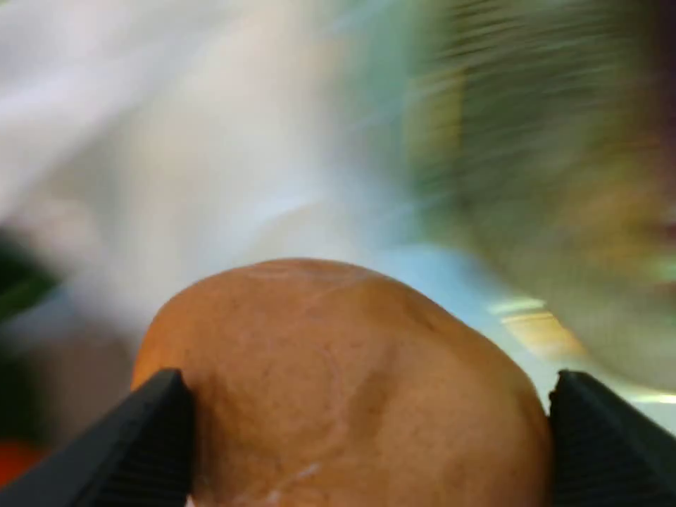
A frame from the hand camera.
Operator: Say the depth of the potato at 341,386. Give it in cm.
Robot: 9.8 cm
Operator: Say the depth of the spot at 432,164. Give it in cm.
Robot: 25.8 cm
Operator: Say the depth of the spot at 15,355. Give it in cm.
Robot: 27.2 cm
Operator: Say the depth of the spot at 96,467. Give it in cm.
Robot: 8.3 cm
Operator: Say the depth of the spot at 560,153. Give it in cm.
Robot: 24.1 cm
